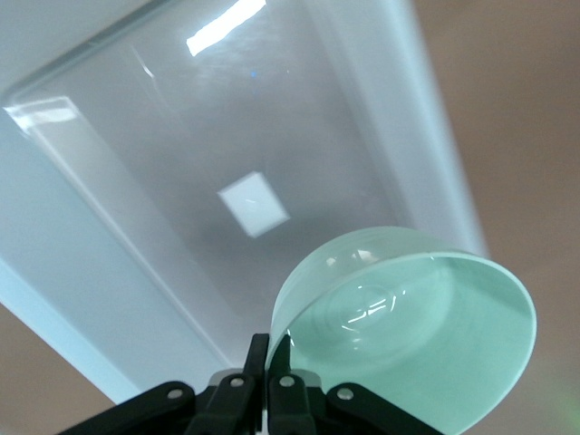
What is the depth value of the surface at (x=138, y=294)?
29.8 cm

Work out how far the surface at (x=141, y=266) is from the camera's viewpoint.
28.9 cm

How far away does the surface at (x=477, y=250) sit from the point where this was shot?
31.0 cm

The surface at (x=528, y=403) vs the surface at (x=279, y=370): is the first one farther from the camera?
yes

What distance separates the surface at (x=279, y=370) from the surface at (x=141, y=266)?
20.0 cm

